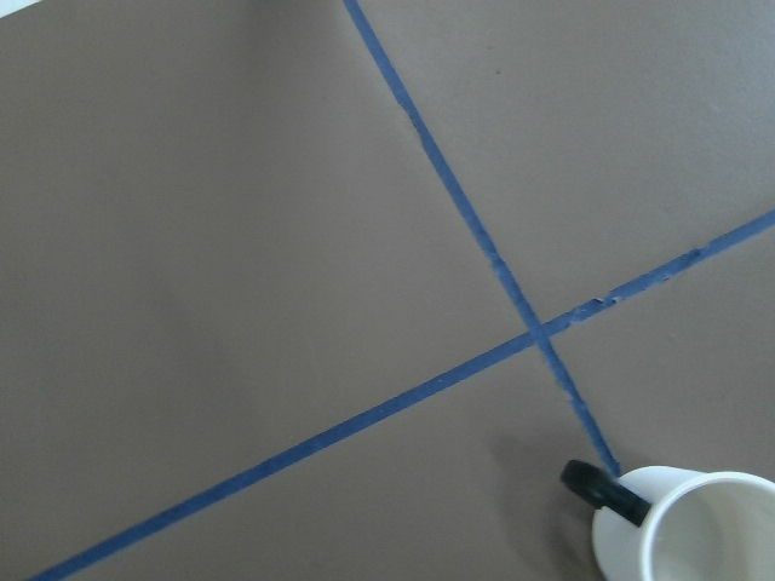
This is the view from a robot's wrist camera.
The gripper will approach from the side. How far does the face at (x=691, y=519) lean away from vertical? approximately 88 deg
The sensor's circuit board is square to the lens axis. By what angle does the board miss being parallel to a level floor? approximately 12 deg
